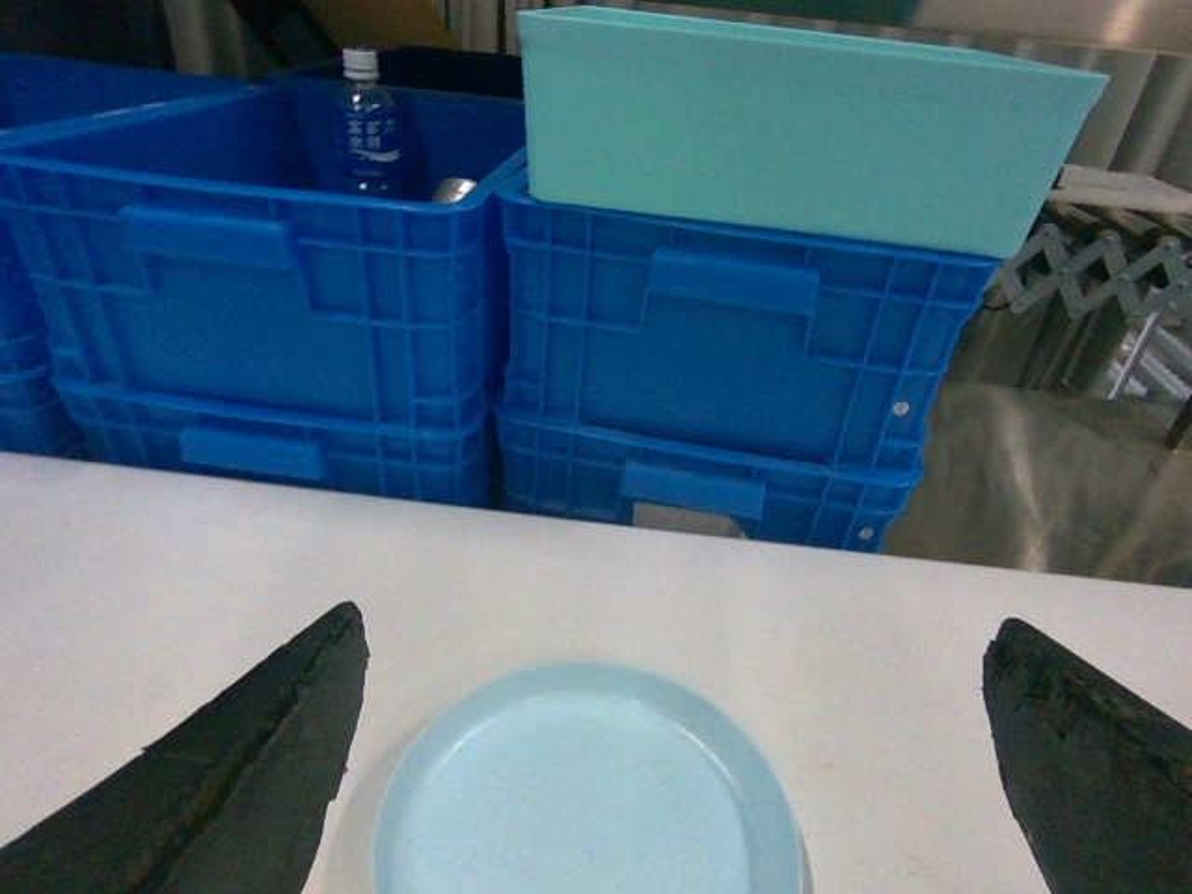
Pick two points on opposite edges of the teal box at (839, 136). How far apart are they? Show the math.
True size ≈ 30.4 cm
Endpoints: (523, 96), (1062, 165)
Size in pixels = √((1062 − 523)² + (165 − 96)²) = 543 px
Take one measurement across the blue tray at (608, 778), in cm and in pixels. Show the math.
True size ≈ 18.4 cm
Endpoints: (390, 778), (777, 778)
Size in pixels = 777 − 390 = 387 px
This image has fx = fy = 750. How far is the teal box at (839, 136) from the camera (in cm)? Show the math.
Depth = focal length × true size / size in pixels = 750 × 30.4 / 543 = 42.0 cm
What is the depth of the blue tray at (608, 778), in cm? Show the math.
Depth = focal length × true size / size in pixels = 750 × 18.4 / 387 = 35.7 cm
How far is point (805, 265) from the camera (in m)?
0.461
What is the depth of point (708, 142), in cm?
42.5
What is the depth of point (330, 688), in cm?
8.8
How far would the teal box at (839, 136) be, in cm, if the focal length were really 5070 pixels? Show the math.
Depth = focal length × true size / size in pixels = 5070 × 30.4 / 543 = 283.8 cm
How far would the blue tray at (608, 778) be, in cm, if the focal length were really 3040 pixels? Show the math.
Depth = focal length × true size / size in pixels = 3040 × 18.4 / 387 = 144.5 cm
